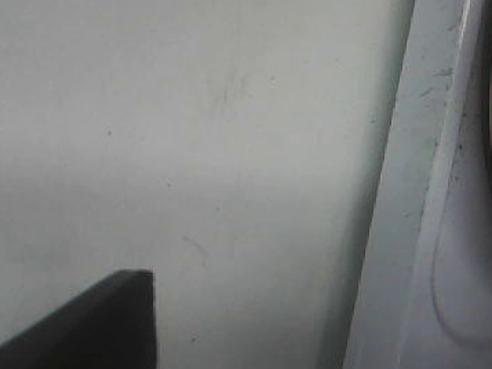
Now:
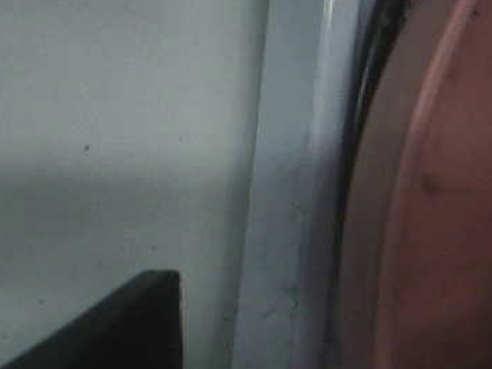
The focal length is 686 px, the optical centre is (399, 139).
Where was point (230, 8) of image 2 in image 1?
out of view
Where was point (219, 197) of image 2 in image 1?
[386, 30]
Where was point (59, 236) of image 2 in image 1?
[291, 34]
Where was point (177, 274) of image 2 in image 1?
on the gripper
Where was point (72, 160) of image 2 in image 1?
out of view
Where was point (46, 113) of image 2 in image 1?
out of view
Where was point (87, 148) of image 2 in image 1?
out of view
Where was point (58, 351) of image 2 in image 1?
on the gripper
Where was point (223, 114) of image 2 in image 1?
out of view
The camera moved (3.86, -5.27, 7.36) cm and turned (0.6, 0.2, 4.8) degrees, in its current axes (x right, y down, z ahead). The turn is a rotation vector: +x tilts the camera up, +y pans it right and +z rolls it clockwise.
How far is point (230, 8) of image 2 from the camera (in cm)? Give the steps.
In image 1: out of view, so can't triangulate
Estimated depth ≈ 18.0 cm
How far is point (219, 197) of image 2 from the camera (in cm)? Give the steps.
In image 1: (386, 30)
Lens distortion: small
Without the rotation = (386, 30) rotated by (-0.6, -0.2, -4.8) degrees = (375, 39)
Disparity in y = 39 - 197 = -158 px
Pixels from centre = 39 - 139 = -100 px
Depth = (focal length * move down - pixels from centre * move ahead) / disparity = (686 * (-5.27) - (-100) * 7.36) / (-158) = (-3615.22 - (-736)) / (-158) = -2879.22 / (-158) = 18.2 cm
